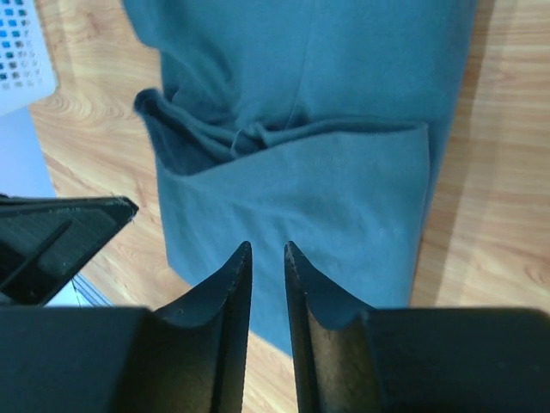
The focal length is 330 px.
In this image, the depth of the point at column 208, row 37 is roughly 215 mm.
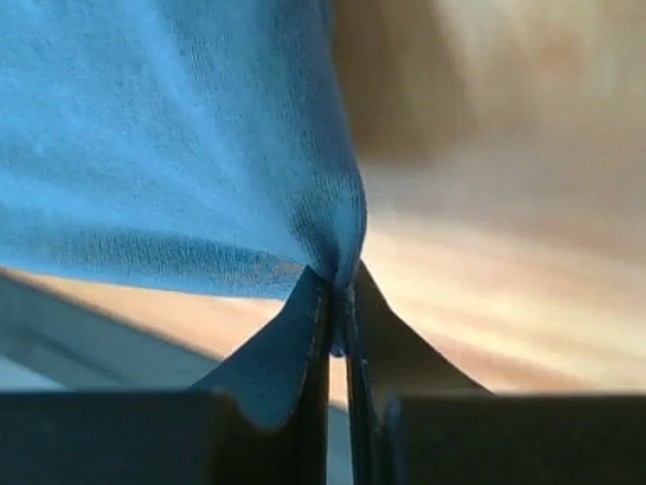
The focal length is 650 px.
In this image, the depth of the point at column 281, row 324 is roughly 102 mm.
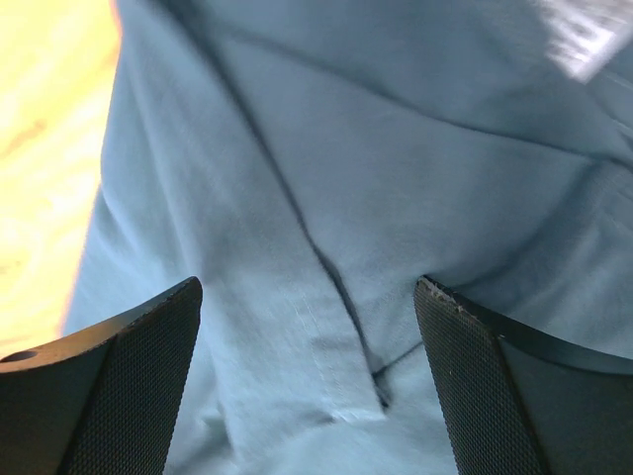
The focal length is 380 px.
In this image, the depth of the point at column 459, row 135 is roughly 116 mm.
